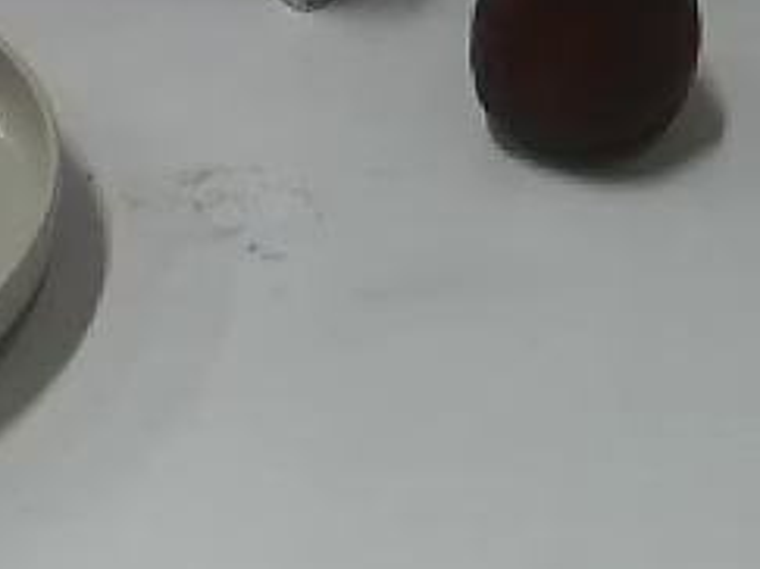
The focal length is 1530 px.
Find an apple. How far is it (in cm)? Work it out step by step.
Pixel: (583, 32)
Opposite edges: (476, 15), (699, 15)
Size in the image = 699 − 476 = 223 px
True size ≈ 6.9 cm
Depth = focal length × true size / size in the image = 1530 × 6.9 / 223 = 47.3 cm
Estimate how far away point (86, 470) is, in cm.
43.5
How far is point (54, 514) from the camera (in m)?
0.43
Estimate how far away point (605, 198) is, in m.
0.50
